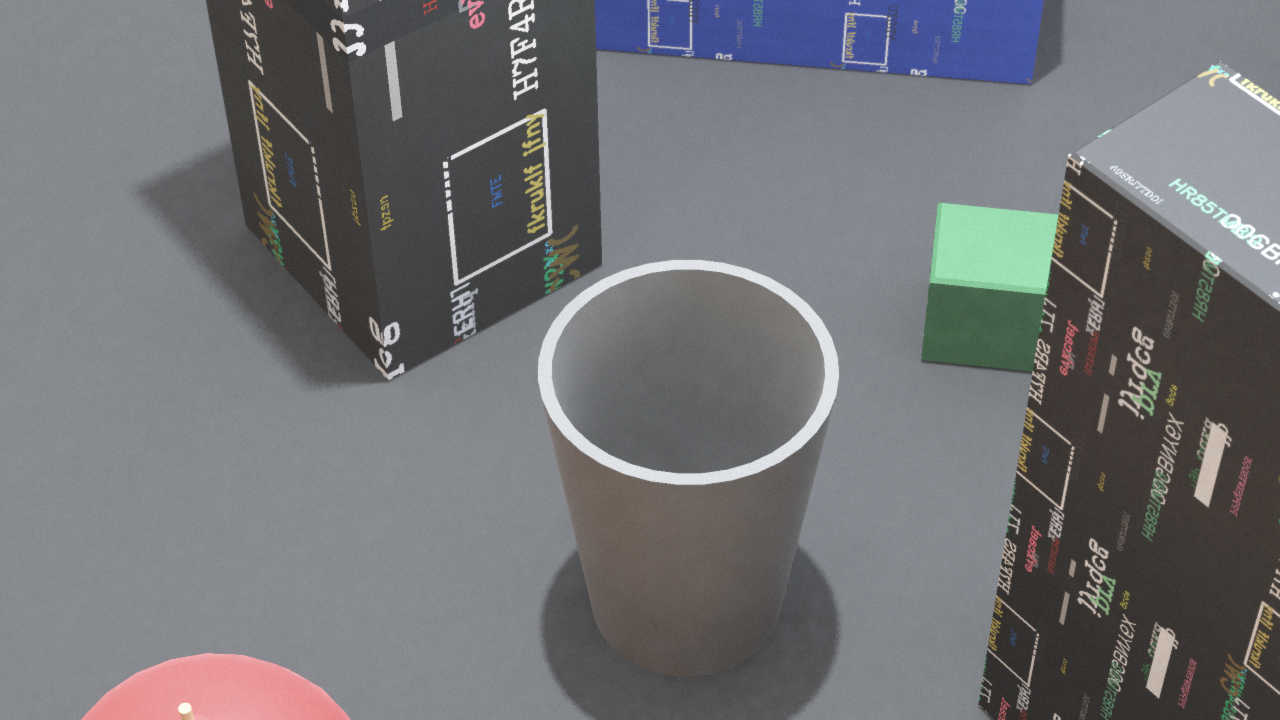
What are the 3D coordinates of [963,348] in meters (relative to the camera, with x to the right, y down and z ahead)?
(0.084, -0.003, 0.649)

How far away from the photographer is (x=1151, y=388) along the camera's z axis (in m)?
0.466

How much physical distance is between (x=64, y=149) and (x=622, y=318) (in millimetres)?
223

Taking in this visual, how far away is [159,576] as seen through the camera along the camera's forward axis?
0.611m

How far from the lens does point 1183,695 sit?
0.510 metres

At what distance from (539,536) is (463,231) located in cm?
8.0

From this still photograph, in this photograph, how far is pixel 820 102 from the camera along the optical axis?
723 mm

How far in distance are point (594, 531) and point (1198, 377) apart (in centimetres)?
15.4

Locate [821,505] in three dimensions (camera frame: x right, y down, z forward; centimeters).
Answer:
(4.5, 3.6, 62.4)

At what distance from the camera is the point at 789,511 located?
548 mm

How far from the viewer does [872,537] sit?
617mm

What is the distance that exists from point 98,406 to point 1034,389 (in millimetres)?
265

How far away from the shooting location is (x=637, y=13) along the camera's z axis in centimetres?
72.6

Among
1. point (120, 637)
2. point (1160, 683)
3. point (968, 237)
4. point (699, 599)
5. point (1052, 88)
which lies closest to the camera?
point (1160, 683)

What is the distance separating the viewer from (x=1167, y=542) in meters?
0.487

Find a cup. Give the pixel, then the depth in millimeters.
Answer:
(687, 408), 590 millimeters

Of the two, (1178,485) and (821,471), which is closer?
(1178,485)

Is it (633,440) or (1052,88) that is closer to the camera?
(633,440)
